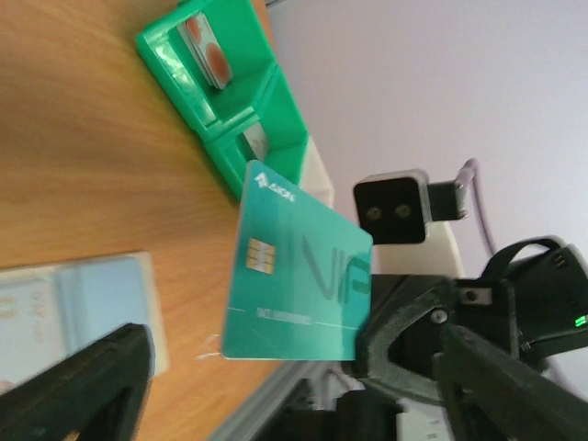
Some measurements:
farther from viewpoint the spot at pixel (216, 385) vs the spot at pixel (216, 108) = The spot at pixel (216, 108)
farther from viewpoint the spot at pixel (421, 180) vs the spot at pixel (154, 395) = The spot at pixel (154, 395)
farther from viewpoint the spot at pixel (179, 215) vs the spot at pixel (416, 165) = The spot at pixel (416, 165)
